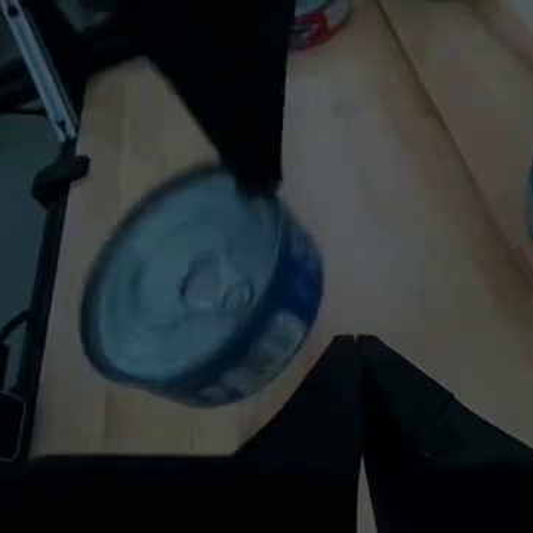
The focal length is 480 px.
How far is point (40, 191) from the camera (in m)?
0.462
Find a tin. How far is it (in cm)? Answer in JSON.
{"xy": [322, 22], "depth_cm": 44.2}
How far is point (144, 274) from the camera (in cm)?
15.9
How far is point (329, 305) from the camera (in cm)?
30.4
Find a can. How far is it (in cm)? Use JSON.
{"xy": [203, 295], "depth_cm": 14.5}
